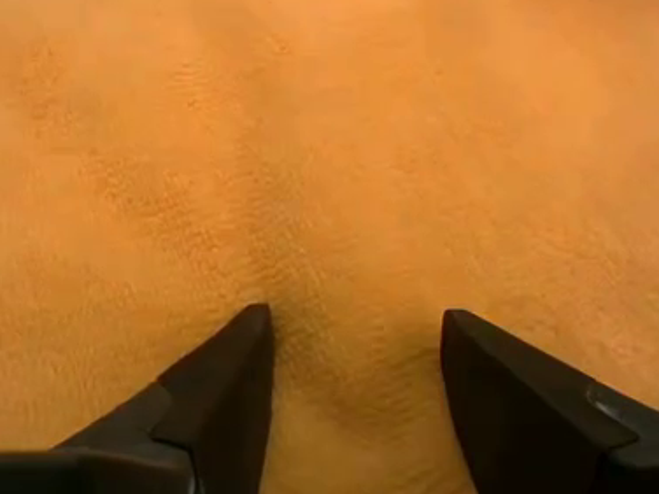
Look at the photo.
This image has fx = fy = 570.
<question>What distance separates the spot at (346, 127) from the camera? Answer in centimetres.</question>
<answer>13.7 cm</answer>
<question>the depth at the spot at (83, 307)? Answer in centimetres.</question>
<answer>11.4 cm</answer>
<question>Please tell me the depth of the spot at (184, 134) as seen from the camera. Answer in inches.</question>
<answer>5.1 in</answer>
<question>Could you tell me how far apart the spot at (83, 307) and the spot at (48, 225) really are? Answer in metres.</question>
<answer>0.020 m</answer>
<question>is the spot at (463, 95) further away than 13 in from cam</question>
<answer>No</answer>
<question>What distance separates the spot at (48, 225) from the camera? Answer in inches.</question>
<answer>4.7 in</answer>
